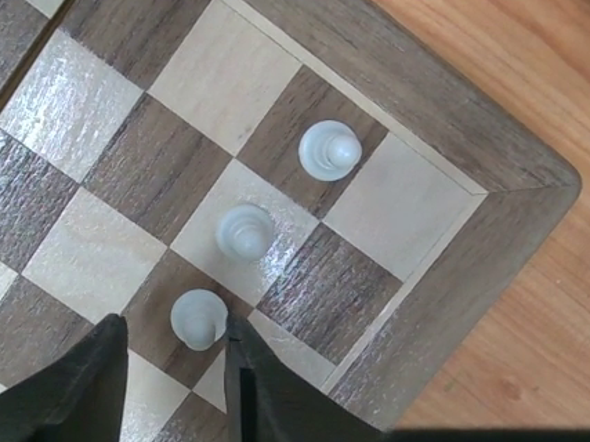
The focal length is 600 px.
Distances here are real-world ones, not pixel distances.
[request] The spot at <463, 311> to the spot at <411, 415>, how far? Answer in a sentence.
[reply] Going straight from the spot at <463, 311> to the spot at <411, 415> covers 49 mm.
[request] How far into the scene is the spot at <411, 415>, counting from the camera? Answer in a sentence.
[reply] In this image, the depth of the spot at <411, 415> is roughly 206 mm.
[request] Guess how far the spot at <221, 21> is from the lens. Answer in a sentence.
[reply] The distance from the camera to the spot at <221, 21> is 157 mm.
